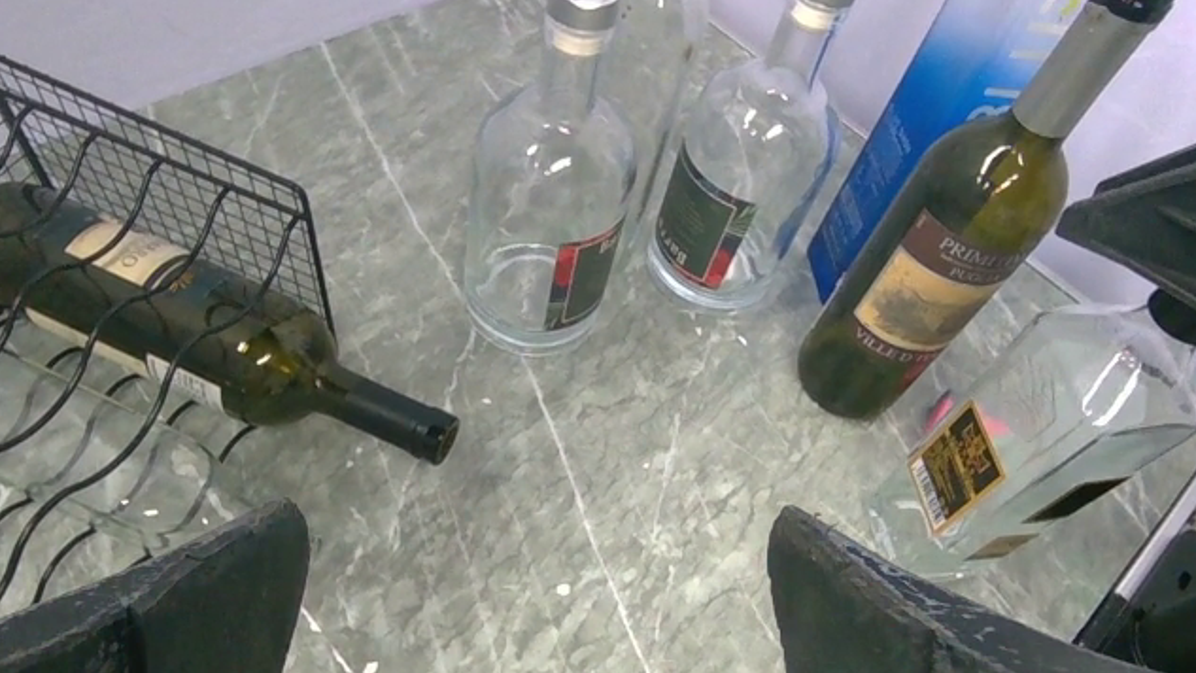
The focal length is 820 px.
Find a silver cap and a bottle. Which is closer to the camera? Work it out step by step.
Silver cap: at (584, 4), depth ≈ 36.0 cm
Bottle: at (979, 203), depth ≈ 39.7 cm
Depths: 36.0 < 39.7
Answer: silver cap
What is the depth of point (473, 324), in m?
0.546
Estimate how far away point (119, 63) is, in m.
0.578
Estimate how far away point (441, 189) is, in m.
0.608
